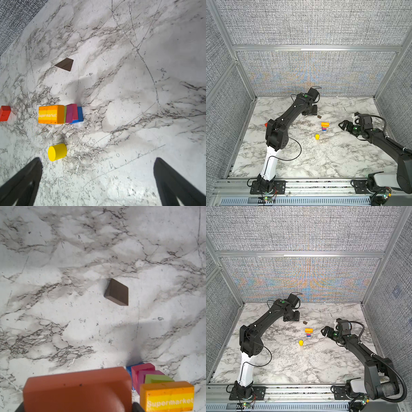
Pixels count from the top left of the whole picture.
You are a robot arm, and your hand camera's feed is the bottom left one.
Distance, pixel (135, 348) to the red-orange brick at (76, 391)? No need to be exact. About 180 mm.
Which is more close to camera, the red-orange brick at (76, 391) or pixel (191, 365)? The red-orange brick at (76, 391).
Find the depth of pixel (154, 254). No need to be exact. About 252 mm.
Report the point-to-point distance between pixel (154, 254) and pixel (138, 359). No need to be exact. About 149 mm.
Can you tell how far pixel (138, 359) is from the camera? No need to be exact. About 251 mm.
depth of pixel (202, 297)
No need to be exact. About 276 mm.
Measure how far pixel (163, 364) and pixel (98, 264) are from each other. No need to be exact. About 179 mm.
